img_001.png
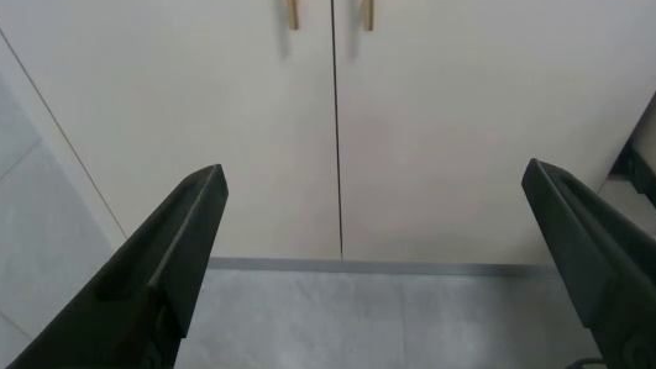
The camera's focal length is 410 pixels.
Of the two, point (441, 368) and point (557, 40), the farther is point (441, 368).
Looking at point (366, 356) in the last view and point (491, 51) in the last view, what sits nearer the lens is point (491, 51) in the last view.
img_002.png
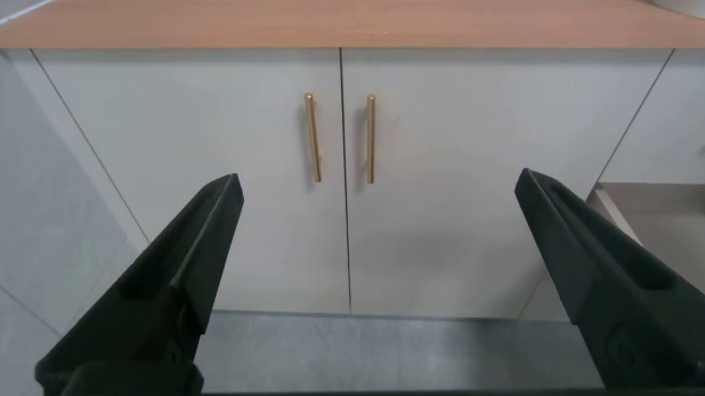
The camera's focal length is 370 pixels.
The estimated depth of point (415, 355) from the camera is 88.8 cm.
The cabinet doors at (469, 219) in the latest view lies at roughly 64.9 cm from the camera.
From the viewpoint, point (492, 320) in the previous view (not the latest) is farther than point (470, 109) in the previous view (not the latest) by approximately 21.8 cm.
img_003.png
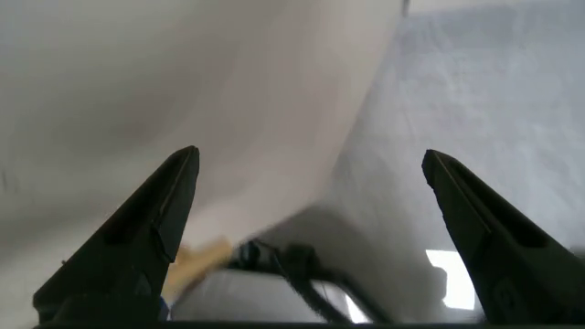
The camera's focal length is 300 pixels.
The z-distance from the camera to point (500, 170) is 57.6 cm.
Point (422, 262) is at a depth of 63.2 cm.
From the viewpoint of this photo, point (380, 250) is 65.8 cm away.
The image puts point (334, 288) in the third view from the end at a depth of 78.9 cm.
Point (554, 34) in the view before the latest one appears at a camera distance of 40.2 cm.
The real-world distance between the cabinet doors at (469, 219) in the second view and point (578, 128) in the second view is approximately 22.2 cm.
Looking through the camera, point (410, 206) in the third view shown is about 63.1 cm away.
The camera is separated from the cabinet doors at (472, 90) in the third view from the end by 49.4 cm.
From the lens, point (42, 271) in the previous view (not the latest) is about 51.8 cm away.
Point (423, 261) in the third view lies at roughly 63.2 cm from the camera.
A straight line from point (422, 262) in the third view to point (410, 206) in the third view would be 12.3 cm long.
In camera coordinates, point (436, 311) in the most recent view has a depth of 63.3 cm.
